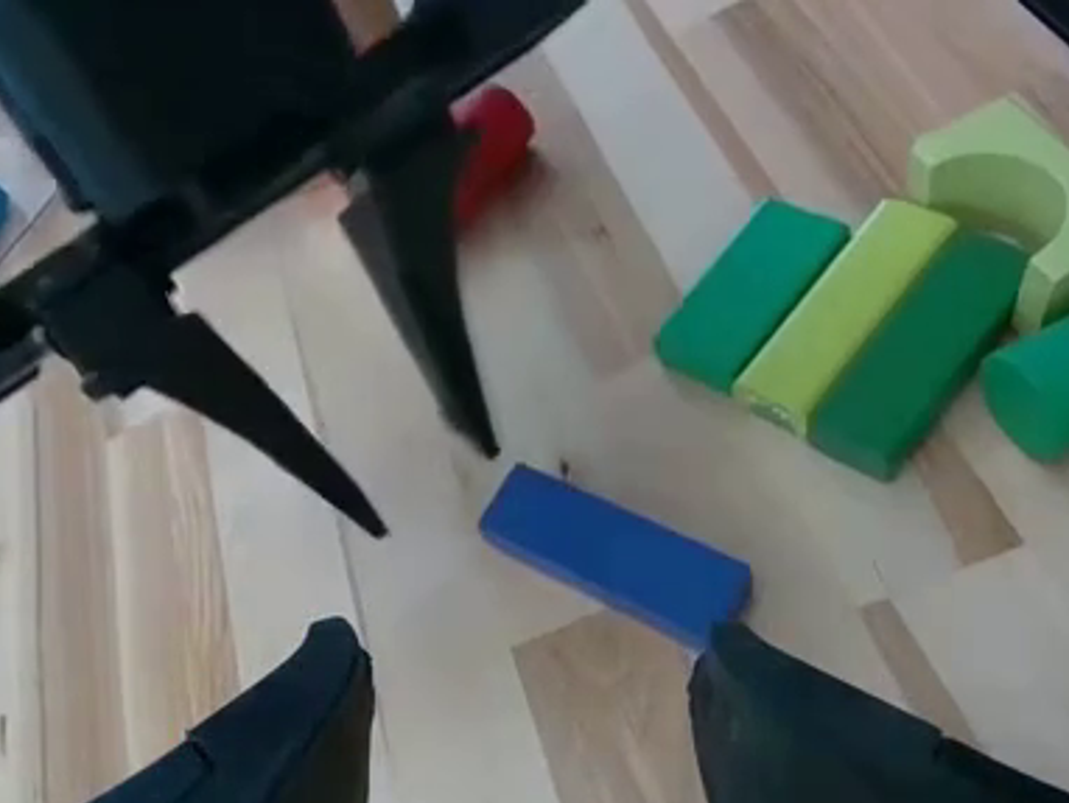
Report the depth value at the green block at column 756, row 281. 27.1cm
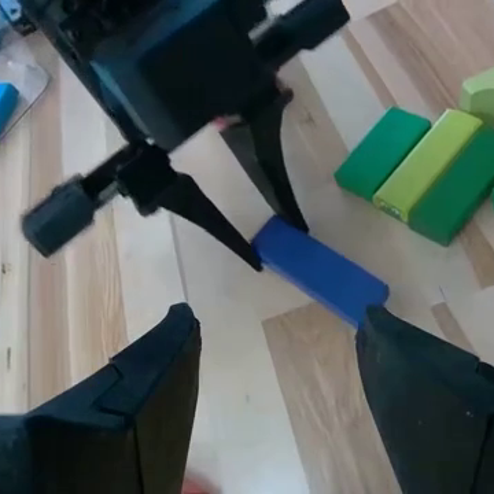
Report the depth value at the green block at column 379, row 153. 27.4cm
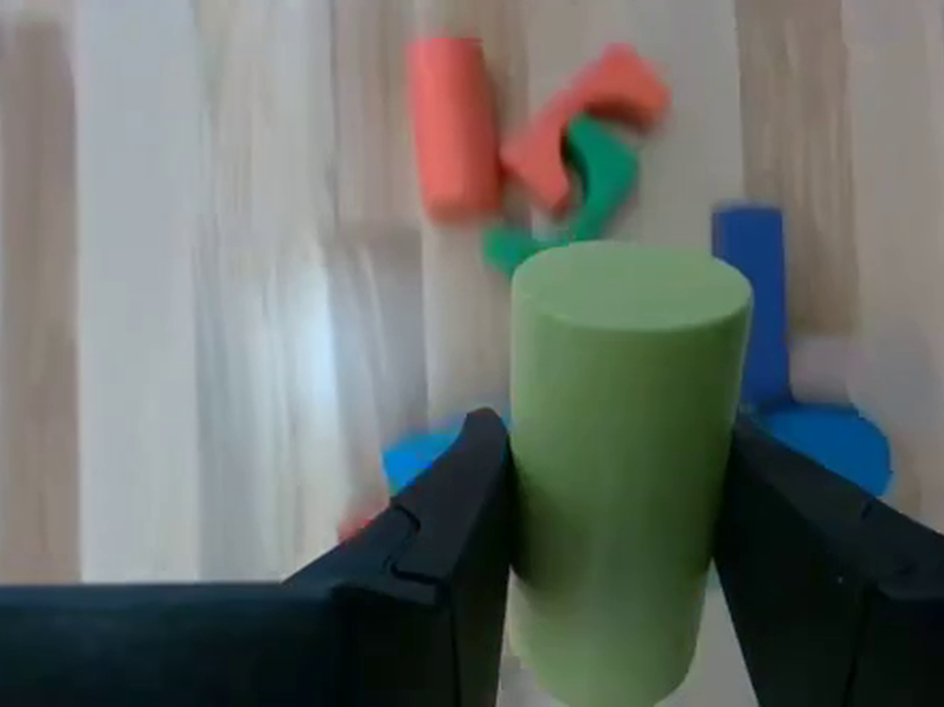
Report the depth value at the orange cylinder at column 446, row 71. 24.7cm
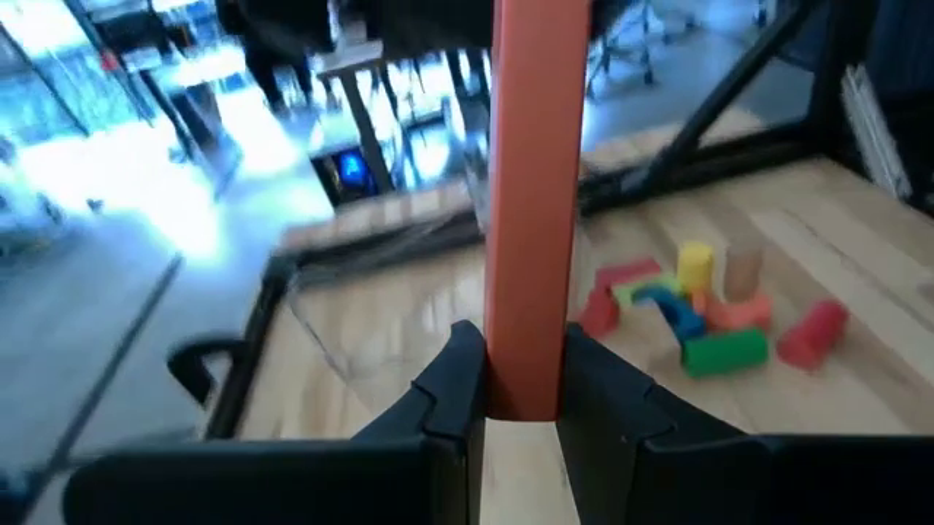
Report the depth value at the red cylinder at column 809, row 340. 36.9cm
